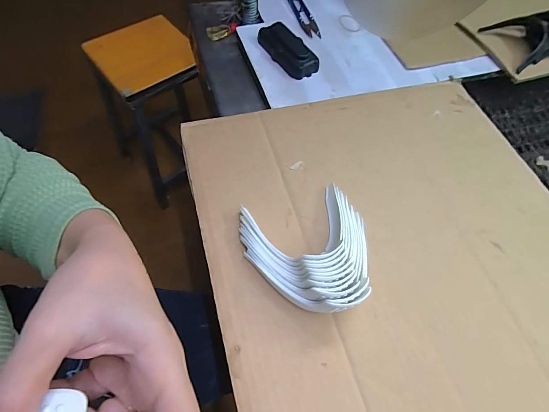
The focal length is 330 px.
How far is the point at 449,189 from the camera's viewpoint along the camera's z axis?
369 mm

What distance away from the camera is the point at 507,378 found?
0.278 meters

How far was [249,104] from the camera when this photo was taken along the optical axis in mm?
481

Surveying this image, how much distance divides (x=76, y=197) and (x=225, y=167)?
16.0cm

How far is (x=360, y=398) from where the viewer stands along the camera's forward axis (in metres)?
0.261

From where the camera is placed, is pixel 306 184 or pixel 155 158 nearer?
pixel 306 184

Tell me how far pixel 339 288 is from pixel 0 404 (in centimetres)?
20.5

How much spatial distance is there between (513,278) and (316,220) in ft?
0.644

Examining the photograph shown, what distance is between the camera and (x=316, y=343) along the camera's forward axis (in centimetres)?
28.0

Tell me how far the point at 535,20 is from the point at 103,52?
97.6cm

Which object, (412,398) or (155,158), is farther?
(155,158)

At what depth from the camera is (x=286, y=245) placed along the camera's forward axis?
32.4cm

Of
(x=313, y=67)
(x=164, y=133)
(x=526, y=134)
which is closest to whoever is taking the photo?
(x=313, y=67)

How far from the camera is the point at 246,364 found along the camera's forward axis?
0.267m

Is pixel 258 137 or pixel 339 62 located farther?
pixel 339 62

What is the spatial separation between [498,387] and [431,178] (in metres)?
0.204

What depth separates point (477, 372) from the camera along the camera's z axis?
27.7 cm

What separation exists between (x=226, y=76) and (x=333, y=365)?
441 mm

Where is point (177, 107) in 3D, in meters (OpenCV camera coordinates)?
(-0.412, -0.417, 1.360)

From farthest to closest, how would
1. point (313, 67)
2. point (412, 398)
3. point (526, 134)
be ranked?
point (526, 134) > point (313, 67) > point (412, 398)

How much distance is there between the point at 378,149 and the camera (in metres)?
0.386

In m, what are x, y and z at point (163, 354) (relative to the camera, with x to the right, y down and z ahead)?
(-0.052, 0.069, 0.150)

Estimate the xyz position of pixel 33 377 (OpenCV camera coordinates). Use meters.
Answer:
(-0.101, 0.072, 0.132)
